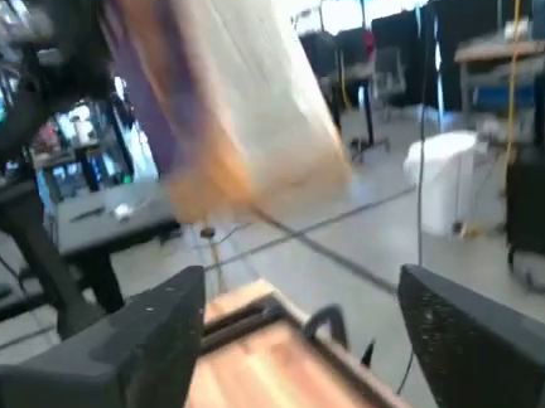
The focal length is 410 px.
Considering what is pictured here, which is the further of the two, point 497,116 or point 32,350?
point 497,116

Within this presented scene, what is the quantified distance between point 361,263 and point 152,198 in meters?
1.730

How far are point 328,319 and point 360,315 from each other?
5.008ft

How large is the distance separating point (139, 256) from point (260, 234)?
3.450ft

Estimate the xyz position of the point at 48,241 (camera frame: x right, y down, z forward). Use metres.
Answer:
(-0.369, 0.062, 0.668)

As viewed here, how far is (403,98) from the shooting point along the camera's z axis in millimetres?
4729

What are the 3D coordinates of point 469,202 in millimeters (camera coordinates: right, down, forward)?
(1383, -11, 2887)

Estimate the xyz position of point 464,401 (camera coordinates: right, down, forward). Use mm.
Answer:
(37, 38, 77)

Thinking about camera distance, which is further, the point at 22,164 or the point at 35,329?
the point at 35,329

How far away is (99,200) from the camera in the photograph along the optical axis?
148.2 centimetres

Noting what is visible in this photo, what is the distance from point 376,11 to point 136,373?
5200 mm

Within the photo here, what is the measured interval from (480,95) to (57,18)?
3.957 meters

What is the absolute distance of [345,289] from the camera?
2.499 metres

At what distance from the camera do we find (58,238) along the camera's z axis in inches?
46.50

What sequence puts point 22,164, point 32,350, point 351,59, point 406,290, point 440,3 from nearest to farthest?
point 406,290 < point 22,164 < point 32,350 < point 440,3 < point 351,59

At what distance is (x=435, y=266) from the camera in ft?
8.258

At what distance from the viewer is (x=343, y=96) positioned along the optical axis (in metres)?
4.940

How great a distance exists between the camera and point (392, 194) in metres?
3.787

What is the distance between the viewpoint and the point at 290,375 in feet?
2.308

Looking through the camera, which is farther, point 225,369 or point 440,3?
point 440,3

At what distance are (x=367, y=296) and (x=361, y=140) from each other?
3160mm

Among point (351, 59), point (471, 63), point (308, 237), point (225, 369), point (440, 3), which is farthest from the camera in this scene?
point (351, 59)

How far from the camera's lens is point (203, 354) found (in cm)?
80.0
